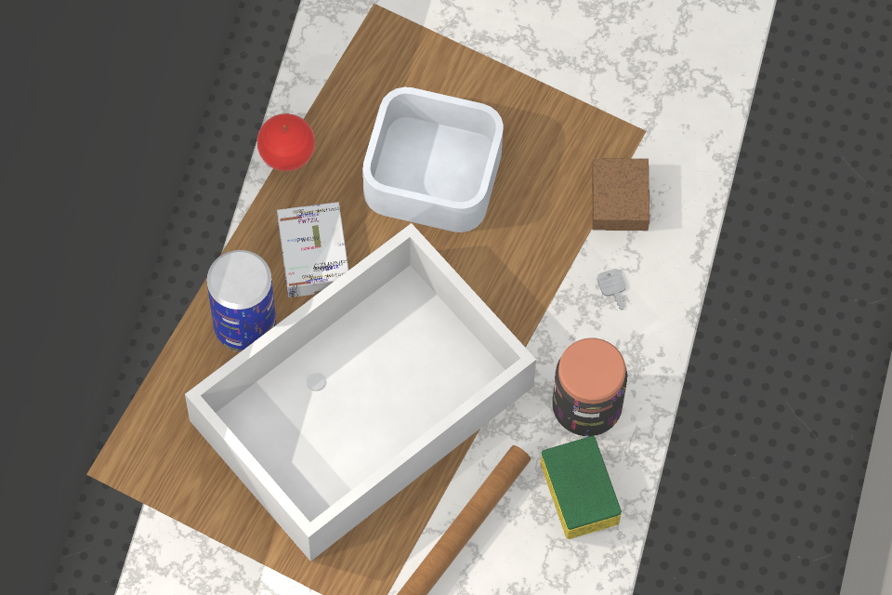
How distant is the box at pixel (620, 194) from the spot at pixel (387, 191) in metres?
Somewhere around 0.25 meters.
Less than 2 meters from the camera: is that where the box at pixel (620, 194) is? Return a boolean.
false
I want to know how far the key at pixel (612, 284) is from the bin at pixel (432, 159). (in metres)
Best guess: 0.24 meters.
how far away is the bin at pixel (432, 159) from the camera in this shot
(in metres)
Its depth is about 3.30 meters.
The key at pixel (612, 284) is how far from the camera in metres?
That's 3.25 meters.
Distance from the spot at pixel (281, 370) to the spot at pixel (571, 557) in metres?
They're about 0.36 meters apart.
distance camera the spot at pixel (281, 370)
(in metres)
3.20 meters, roughly.
